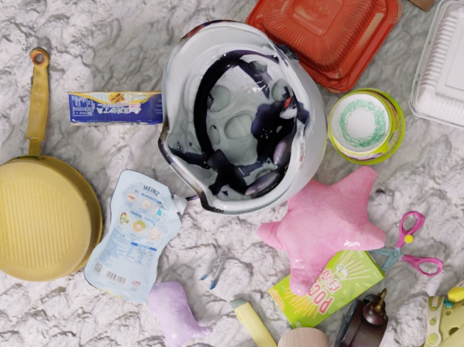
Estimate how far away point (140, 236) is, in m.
0.97
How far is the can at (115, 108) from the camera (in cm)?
96.4
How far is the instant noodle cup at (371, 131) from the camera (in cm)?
89.5
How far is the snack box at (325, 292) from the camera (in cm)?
96.9
